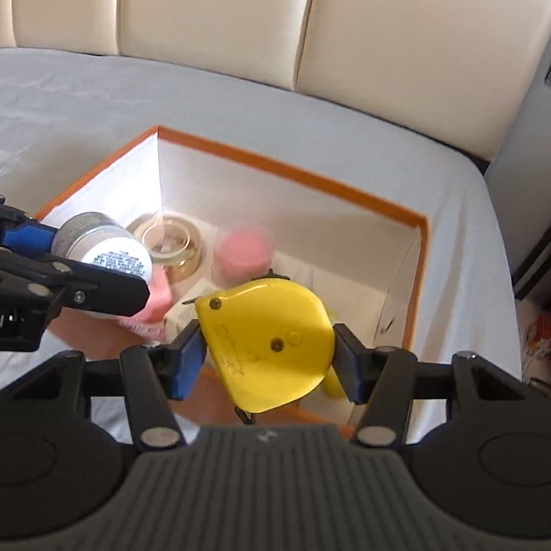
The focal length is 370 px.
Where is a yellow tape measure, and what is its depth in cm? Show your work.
Position in the image: (268, 329)
Opposite edges: (215, 362), (328, 317)
Size in the image = √((328 − 215)² + (362 − 317)²) = 122 px
Physical size ≈ 4.2 cm
Depth = focal length × physical size / size in the image = 370 × 4.2 / 122 = 12.7 cm
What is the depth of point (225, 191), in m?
0.39
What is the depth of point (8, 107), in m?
0.60
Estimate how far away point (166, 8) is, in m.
0.69
